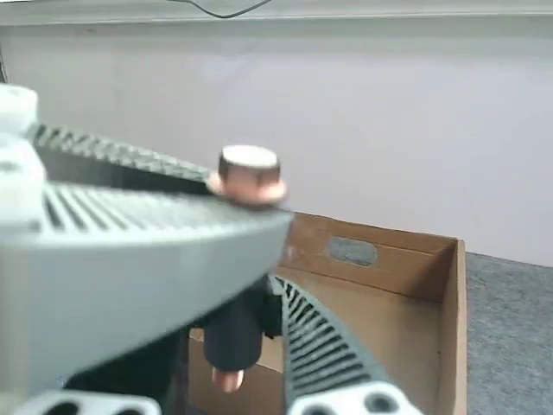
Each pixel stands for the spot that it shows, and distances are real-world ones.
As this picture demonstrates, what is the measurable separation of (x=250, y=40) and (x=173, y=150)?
0.674ft

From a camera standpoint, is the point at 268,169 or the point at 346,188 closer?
the point at 268,169

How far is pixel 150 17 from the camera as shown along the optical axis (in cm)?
50.7

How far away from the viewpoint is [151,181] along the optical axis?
103mm

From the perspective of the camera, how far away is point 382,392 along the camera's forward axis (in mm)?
75

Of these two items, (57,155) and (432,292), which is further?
(432,292)

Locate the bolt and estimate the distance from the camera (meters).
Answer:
(249, 173), 0.091 meters

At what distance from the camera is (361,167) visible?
0.47 metres

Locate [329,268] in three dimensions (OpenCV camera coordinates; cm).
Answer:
(4.6, 6.1, 39.3)

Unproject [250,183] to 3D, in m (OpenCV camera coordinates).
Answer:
(-0.008, -0.006, 0.092)

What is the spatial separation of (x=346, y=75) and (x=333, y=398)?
1.344 feet

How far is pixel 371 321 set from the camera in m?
0.33

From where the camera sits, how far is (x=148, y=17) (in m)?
0.51

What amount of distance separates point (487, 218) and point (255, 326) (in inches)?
15.35

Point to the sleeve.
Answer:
[234,332]

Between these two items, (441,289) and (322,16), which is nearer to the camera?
(441,289)

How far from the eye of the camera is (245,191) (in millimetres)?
93

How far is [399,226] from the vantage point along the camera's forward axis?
474mm

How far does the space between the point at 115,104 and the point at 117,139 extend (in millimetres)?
57
